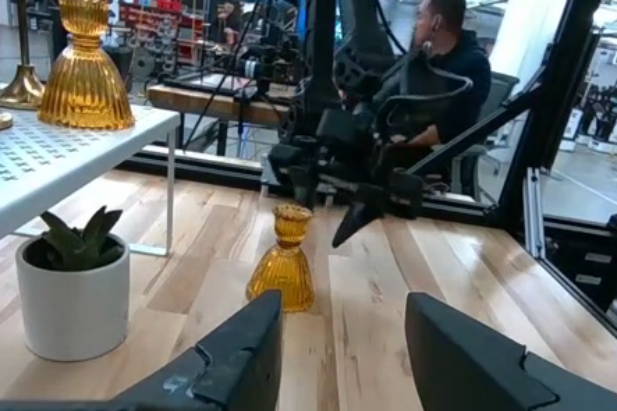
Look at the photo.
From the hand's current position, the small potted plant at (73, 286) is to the left.
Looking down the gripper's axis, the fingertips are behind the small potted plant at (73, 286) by 18.5 centimeters.
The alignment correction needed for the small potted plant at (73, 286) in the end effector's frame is 17.5 centimeters to the left and 7.9 centimeters down.
